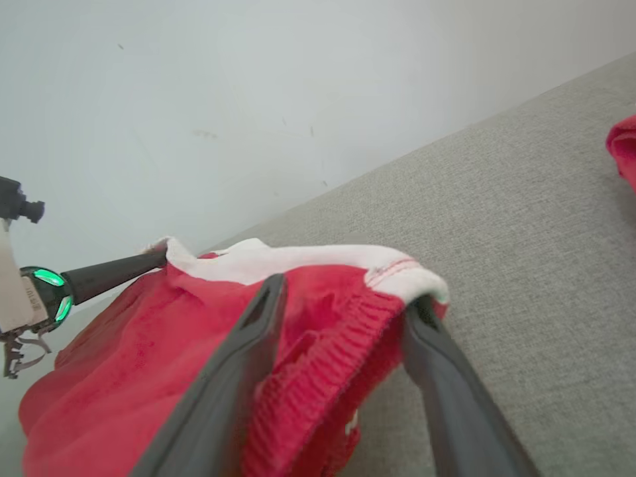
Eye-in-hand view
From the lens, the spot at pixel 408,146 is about 0.547 m away.
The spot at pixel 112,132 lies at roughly 0.563 m from the camera.
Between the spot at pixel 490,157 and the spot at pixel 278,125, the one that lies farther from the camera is the spot at pixel 278,125.
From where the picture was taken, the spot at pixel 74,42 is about 0.483 m away.
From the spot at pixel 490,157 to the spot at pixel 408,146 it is 0.348 m.
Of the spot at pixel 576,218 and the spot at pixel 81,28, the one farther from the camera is the spot at pixel 81,28.
